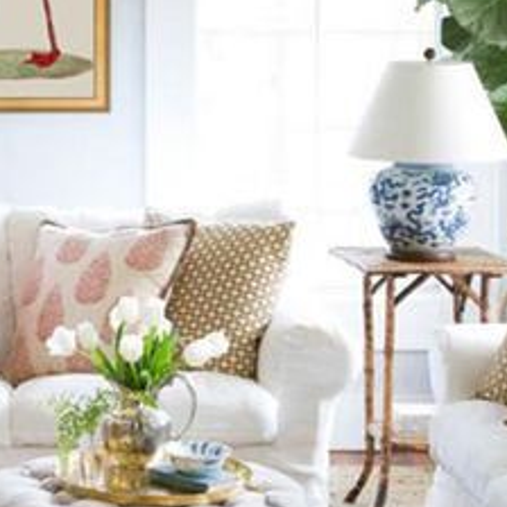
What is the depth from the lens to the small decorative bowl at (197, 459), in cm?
362.3
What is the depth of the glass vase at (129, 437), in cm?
361.9
